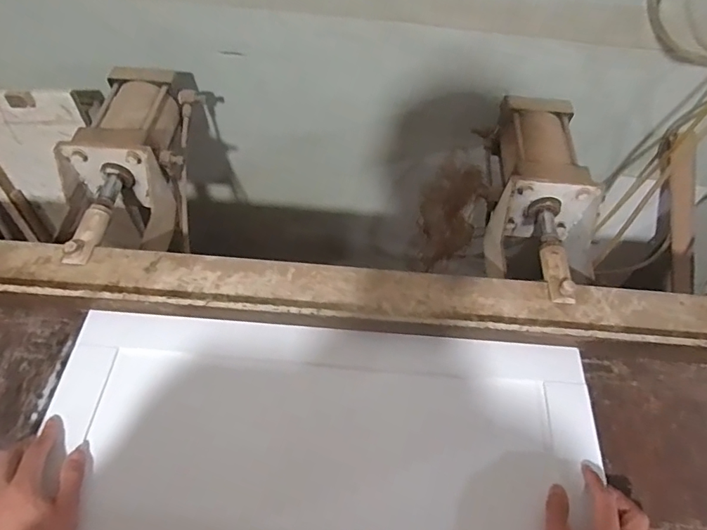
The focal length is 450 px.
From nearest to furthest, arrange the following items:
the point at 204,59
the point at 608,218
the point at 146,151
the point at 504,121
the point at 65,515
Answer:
the point at 65,515, the point at 146,151, the point at 504,121, the point at 204,59, the point at 608,218

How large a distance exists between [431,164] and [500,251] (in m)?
0.372

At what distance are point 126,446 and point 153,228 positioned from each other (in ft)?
1.087

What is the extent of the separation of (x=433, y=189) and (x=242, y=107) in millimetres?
477

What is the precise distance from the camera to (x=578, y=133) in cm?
92.4

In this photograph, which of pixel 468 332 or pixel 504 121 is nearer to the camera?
pixel 468 332

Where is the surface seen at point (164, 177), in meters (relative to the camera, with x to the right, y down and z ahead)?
(-0.304, -0.140, 0.729)

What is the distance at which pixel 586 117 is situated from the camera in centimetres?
89.6

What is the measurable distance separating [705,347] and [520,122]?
424 mm

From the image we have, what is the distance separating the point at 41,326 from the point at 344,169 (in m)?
0.670

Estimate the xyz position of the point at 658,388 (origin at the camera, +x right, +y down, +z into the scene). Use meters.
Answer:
(0.405, 0.164, 0.603)

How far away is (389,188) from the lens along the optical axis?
1.115 m

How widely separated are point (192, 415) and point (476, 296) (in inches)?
16.06

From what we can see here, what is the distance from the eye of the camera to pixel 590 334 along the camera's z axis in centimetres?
59.2

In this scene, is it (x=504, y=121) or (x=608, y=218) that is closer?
(x=504, y=121)

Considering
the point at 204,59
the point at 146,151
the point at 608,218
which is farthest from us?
the point at 608,218

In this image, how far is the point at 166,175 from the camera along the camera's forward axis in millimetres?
745

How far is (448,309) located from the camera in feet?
2.046

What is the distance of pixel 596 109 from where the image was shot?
2.886ft

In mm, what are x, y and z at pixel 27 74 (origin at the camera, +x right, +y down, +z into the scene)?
(-675, -394, 939)

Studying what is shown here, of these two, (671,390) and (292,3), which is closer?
(671,390)

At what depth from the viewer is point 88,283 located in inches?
24.51

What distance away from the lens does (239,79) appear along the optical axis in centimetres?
91.7
